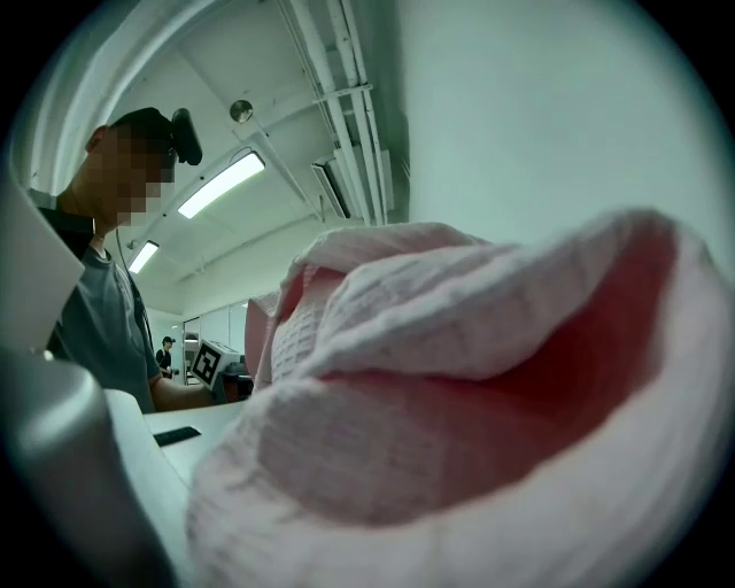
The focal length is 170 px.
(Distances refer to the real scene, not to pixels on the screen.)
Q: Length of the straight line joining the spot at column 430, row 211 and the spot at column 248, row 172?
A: 5.6 feet
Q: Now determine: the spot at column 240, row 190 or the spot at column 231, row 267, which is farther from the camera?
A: the spot at column 231, row 267
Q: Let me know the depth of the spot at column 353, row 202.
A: 6.6 feet
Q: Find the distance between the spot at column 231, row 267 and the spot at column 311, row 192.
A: 7.3 feet
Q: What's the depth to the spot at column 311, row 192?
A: 7.9 feet
